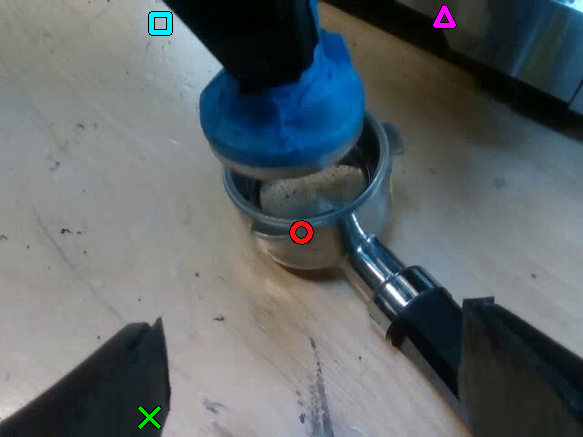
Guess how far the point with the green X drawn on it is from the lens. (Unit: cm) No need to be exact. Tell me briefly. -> Looks like 10 cm.
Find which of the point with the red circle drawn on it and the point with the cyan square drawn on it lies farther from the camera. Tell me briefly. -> The point with the cyan square drawn on it.
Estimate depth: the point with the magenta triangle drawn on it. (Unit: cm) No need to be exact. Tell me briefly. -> The camera is 24 cm from the point with the magenta triangle drawn on it.
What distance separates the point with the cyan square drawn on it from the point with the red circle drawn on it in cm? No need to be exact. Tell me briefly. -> I'd say 17 cm.
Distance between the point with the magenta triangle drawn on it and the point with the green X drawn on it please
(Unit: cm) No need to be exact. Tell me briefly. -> Best guess: 21 cm.
